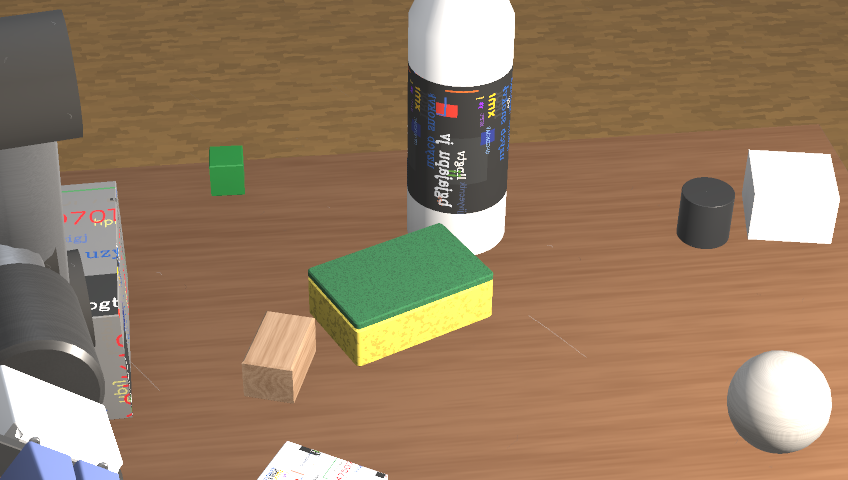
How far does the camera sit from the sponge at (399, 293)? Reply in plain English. The camera sees the sponge at (399, 293) at a depth of 113.3 centimeters.
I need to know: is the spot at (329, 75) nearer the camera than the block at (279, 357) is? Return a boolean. False
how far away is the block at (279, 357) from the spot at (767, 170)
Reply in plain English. As the crow flies, the spot at (767, 170) to the block at (279, 357) is 42.1 centimeters.
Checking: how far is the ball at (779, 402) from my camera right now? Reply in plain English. The z-distance from the camera to the ball at (779, 402) is 102.5 centimeters.
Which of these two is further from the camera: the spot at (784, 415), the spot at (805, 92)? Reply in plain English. For the spot at (784, 415) versus the spot at (805, 92), the deeper object is the spot at (805, 92).
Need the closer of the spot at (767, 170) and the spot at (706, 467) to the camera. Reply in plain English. Checking the spot at (767, 170) against the spot at (706, 467), the one with less depth is the spot at (706, 467).
